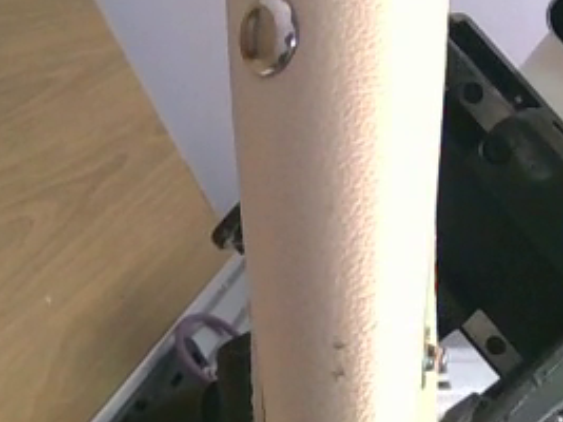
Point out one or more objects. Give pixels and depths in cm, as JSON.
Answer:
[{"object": "metal snap stud", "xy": [273, 32], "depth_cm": 7.0}]

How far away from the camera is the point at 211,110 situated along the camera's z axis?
2.541 feet

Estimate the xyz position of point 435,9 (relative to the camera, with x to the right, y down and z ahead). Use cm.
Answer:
(1.4, -1.8, 7.6)

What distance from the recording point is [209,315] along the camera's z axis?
682 millimetres

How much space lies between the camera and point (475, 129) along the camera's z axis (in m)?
0.22

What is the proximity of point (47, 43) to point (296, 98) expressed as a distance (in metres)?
0.60

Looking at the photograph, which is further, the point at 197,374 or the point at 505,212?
the point at 197,374

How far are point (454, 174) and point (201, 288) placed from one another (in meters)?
0.49

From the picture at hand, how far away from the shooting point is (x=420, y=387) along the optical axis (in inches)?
3.17

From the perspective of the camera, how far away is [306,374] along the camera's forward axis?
0.07 metres

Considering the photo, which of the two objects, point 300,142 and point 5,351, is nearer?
point 300,142

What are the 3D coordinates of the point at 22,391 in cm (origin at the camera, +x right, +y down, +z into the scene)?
(-15.1, 10.6, 48.8)

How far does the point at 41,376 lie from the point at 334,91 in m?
0.47

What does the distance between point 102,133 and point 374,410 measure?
1.985 ft

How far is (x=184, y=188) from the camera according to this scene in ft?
2.41

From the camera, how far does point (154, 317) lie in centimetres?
62.7

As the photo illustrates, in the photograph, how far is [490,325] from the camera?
0.23m

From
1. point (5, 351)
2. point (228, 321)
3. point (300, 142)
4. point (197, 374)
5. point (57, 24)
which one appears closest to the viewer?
point (300, 142)
